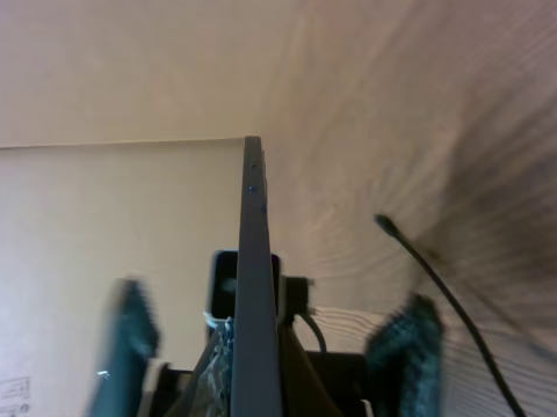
Question: How far away does the point at column 224, row 367 sit from the point where this was shot? (in mm) Answer in a sentence.
Answer: The point at column 224, row 367 sits 69 mm from the camera.

Question: depth check: the point at column 443, row 205 beyond the point at column 143, row 50?
Answer: no

Question: The point at column 391, row 21 and the point at column 224, row 367: distance? (in mm) Answer in a sentence.
Answer: The estimated distance from the point at column 224, row 367 to the point at column 391, row 21 is 290 mm.

Question: I'd like to know which is nearer the camera: the point at column 400, row 257 or the point at column 48, row 370. Answer in a sentence.
Answer: Checking the point at column 400, row 257 against the point at column 48, row 370, the one with less depth is the point at column 400, row 257.

Question: So how far away from us is the point at column 391, row 21 in this picture? (in mm) Answer in a sentence.
Answer: The estimated depth of the point at column 391, row 21 from the camera is 284 mm.

Question: camera to the point at column 551, row 140 distance pls
(in mm) Answer in a sentence.
Answer: The camera sees the point at column 551, row 140 at a depth of 175 mm.

